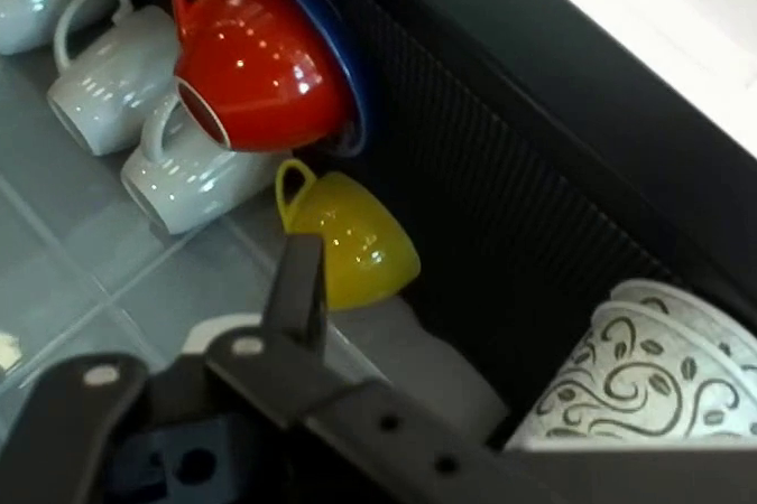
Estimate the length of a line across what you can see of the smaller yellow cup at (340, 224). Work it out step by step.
Actual size ≈ 10.5 cm
Endpoints: (304, 162), (385, 299)
Size in the image = sqrt((385 - 304)^2 + (299 - 162)^2) = 159 px
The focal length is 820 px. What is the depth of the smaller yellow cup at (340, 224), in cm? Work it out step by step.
Depth = focal length * actual size / size in the image = 820 * 10.5 / 159 = 54.2 cm
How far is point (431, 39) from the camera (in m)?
0.34
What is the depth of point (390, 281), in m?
0.53
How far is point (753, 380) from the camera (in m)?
0.29
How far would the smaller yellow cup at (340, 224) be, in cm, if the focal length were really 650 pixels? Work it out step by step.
Depth = focal length * actual size / size in the image = 650 * 10.5 / 159 = 42.9 cm
